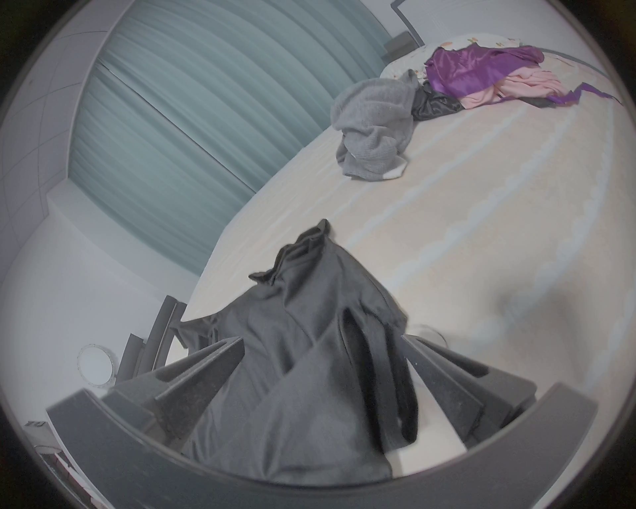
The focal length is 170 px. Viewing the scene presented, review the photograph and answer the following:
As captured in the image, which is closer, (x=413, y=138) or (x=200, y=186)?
(x=413, y=138)

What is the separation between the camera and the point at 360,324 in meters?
0.133

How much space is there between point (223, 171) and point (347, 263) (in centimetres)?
157.2

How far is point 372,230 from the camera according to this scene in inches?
7.46

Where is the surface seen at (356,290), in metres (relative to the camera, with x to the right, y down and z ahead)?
(0.037, 0.033, 0.155)

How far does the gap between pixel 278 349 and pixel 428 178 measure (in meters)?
0.262

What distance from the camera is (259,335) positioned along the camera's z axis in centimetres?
20.8

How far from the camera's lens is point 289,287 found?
20.3 cm

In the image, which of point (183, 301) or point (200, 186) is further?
point (183, 301)

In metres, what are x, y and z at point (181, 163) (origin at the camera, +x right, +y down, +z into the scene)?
(-1.212, -0.812, 1.164)

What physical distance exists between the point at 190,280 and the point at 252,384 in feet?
8.524

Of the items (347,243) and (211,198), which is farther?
(211,198)

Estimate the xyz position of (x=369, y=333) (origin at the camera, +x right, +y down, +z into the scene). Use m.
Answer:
(0.041, 0.062, 0.124)

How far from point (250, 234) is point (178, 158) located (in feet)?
4.593

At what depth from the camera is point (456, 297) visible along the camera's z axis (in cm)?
9.8

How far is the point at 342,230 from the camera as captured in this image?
226mm

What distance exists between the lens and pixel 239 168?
1.297m

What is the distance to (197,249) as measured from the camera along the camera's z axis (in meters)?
1.860

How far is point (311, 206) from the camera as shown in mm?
336

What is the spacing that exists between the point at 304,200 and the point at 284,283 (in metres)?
0.230

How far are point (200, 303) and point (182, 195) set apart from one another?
4.671 ft

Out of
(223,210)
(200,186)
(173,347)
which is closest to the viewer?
(173,347)

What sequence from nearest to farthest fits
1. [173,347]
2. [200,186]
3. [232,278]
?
[232,278] → [173,347] → [200,186]
